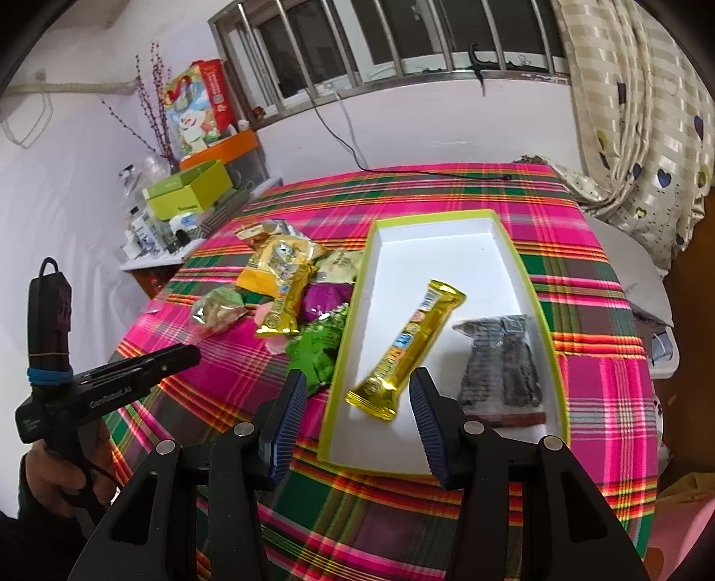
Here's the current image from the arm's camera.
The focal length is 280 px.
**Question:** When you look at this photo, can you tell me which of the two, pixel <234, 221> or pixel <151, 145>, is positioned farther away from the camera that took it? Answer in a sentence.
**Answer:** Out of pixel <234, 221> and pixel <151, 145>, the one further from the camera is pixel <151, 145>.

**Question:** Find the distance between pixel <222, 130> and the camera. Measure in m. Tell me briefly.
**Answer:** The photo places pixel <222, 130> at a depth of 0.694 m.

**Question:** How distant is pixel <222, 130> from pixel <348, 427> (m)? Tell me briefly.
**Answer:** As the crow flies, pixel <348, 427> to pixel <222, 130> is 0.940 m.

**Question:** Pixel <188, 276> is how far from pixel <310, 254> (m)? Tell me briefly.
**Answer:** Between pixel <310, 254> and pixel <188, 276>, the distance is 0.323 m.

